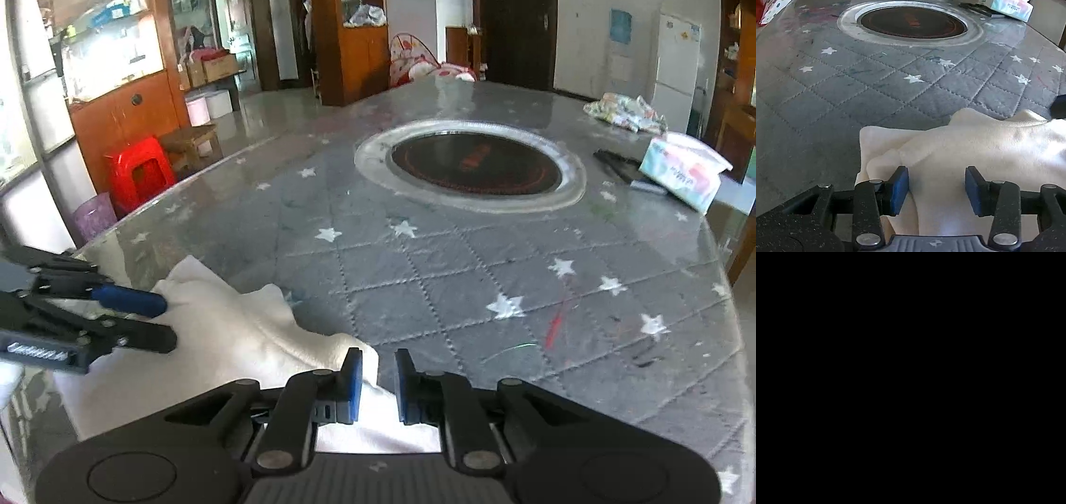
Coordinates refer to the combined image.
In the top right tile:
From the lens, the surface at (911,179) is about 15.7 cm away.
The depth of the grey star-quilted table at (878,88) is 27.2 cm.
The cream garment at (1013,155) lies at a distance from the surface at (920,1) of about 57.3 cm.
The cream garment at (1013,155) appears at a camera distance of 17.3 cm.
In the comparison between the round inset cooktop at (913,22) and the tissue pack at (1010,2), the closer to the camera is the round inset cooktop.
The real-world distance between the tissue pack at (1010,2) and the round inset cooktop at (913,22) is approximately 30.2 cm.
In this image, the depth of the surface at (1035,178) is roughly 16.0 cm.
